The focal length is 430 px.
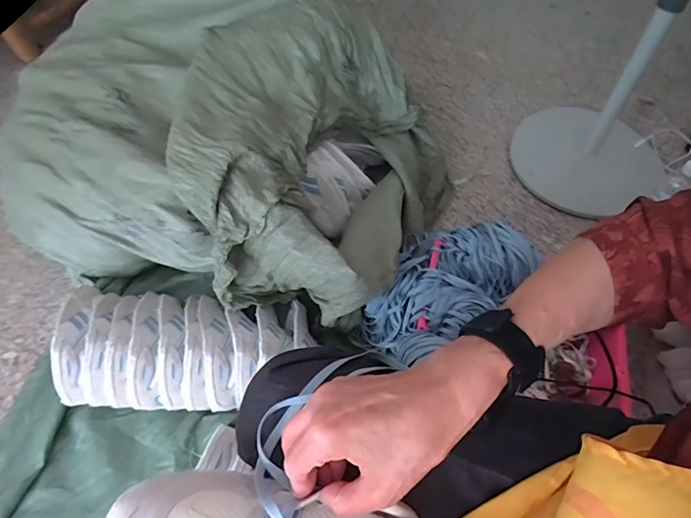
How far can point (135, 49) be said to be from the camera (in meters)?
0.931

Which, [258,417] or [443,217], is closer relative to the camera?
[258,417]

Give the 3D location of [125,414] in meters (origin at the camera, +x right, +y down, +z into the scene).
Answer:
(-0.380, 0.272, 0.818)

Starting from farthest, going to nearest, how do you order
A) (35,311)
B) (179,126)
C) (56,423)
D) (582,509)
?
(35,311) → (56,423) → (179,126) → (582,509)

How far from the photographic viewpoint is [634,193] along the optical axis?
1.239 m

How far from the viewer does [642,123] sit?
4.781 ft

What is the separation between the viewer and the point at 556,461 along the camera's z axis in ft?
1.086

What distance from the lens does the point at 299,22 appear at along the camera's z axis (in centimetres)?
82.4

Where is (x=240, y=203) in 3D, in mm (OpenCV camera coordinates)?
(-159, -86, 693)

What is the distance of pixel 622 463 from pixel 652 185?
1330 mm

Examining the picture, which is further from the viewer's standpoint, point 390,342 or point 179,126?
point 390,342

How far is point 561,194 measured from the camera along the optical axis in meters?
1.270

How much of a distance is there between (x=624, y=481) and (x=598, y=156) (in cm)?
123.7

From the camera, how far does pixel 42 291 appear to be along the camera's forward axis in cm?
98.0

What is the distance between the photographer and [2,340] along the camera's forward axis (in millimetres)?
927

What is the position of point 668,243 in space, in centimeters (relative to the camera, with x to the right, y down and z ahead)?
(23.2, -1.1, 28.7)

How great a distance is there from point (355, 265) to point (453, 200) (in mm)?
458

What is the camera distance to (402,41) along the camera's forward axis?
145.1cm

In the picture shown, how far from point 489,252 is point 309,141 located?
0.396 meters

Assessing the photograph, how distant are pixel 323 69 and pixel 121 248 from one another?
0.506 metres

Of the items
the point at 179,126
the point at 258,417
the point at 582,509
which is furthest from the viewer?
the point at 179,126

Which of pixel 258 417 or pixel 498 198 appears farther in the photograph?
pixel 498 198

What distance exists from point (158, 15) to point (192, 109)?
0.346 metres
